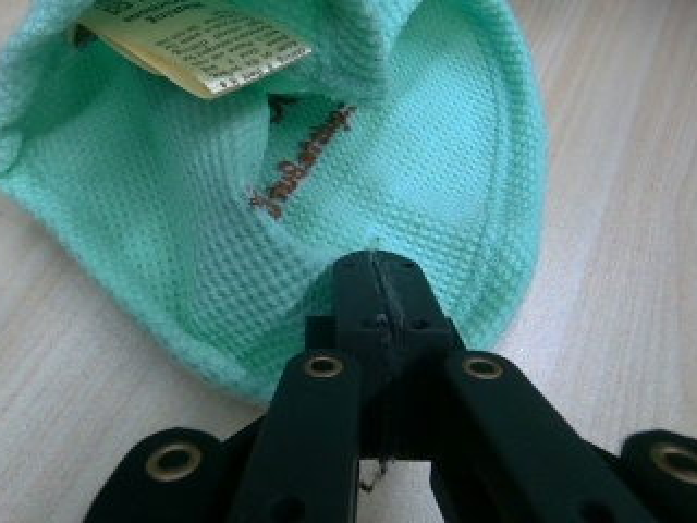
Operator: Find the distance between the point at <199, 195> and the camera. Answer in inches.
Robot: 3.6 inches
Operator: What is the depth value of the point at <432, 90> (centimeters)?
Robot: 13.4 centimeters
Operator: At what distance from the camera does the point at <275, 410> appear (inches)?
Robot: 2.4 inches
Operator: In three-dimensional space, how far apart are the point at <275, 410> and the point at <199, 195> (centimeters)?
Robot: 4.9 centimeters
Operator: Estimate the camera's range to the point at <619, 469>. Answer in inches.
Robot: 2.3 inches
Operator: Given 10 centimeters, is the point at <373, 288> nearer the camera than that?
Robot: yes
